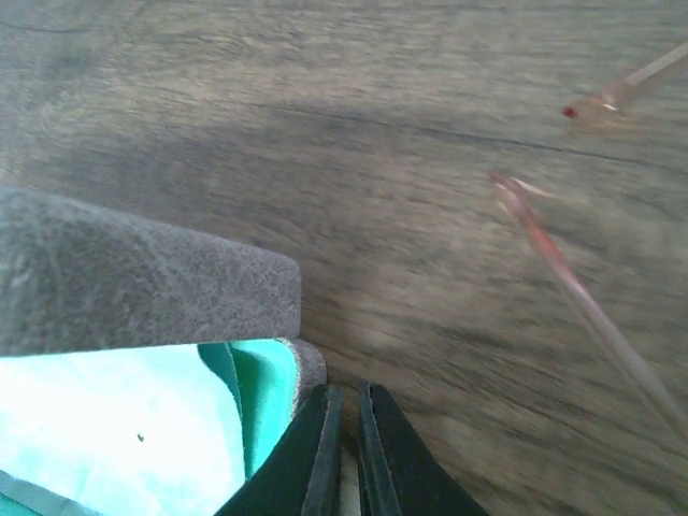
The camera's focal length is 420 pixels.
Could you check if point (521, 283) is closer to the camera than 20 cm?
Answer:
yes
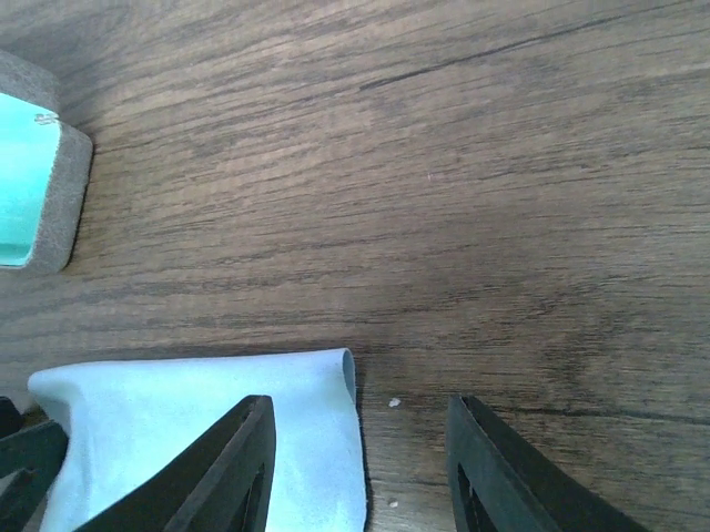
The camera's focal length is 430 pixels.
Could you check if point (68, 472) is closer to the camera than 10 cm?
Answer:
no
